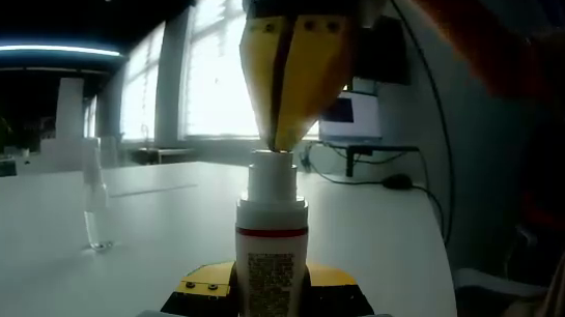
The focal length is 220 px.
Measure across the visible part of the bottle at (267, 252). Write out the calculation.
Actual span ≈ 2.7 cm
Edge pixels: (236, 252), (305, 252)
Apparent span = 305 − 236 = 69 px
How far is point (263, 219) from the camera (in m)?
0.077
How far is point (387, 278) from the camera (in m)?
0.149
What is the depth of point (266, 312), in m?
0.081
